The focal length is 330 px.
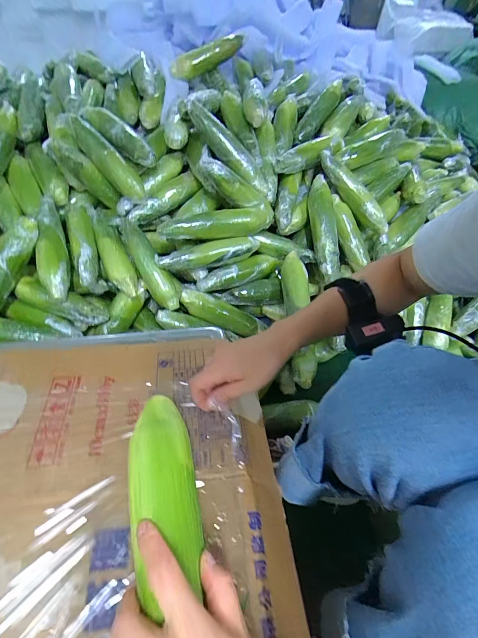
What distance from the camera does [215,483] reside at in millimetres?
353

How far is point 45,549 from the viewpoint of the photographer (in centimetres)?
30.4

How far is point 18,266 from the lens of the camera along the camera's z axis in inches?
24.18

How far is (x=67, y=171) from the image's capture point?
0.673 meters

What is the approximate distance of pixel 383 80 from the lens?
1.162 metres

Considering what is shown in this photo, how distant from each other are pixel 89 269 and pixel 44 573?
1.615 ft

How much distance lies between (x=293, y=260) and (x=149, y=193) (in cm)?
35.2

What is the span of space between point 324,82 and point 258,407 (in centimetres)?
99.4

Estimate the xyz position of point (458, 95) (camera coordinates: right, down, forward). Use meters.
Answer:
(0.823, -0.836, 1.230)

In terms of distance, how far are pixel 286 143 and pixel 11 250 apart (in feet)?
2.139

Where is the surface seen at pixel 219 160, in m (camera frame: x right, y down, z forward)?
(-0.040, -0.323, 0.667)

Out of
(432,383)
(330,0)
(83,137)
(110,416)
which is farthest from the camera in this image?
(330,0)

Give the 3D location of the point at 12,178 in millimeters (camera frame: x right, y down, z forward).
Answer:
(-485, -301, 703)

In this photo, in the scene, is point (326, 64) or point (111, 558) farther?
point (326, 64)

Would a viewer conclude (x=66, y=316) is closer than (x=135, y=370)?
No

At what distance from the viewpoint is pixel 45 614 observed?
27.5 centimetres

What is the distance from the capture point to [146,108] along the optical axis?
0.764 m

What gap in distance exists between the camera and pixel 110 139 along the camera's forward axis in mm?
690

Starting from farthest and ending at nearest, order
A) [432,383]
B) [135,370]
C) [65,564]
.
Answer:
[135,370] > [65,564] > [432,383]

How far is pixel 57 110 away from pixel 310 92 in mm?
658

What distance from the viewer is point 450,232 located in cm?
32.2

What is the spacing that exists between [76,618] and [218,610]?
0.143 metres

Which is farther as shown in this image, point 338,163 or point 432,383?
point 338,163
